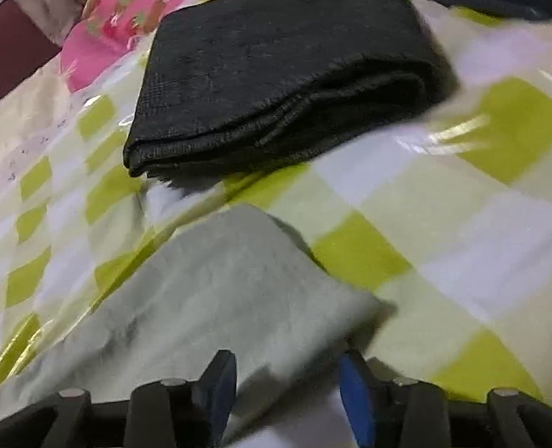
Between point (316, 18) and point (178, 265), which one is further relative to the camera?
point (316, 18)

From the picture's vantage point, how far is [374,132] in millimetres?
256

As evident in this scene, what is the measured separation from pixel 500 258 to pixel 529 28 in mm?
176

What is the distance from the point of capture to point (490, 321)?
0.476 ft

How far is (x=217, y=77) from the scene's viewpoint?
0.33 meters

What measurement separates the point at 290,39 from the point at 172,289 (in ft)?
0.64

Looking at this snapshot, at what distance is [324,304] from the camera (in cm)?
18.2

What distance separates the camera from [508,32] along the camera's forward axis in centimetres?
25.3

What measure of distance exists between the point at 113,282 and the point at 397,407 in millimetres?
232

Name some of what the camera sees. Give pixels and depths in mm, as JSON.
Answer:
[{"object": "folded dark grey garment", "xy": [285, 77], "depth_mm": 280}, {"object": "pants", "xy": [217, 294], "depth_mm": 220}]

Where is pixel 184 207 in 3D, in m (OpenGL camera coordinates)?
(-0.060, 0.011, -0.301)

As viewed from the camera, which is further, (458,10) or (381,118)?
(458,10)

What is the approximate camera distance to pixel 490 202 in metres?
0.18

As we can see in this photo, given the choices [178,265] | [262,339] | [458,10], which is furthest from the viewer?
[458,10]

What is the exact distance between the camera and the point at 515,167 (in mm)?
181

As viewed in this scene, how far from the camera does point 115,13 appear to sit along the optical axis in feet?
2.28

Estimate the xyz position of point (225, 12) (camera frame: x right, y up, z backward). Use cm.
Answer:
(-4.3, 18.1, -36.6)

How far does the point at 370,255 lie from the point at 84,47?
756 millimetres
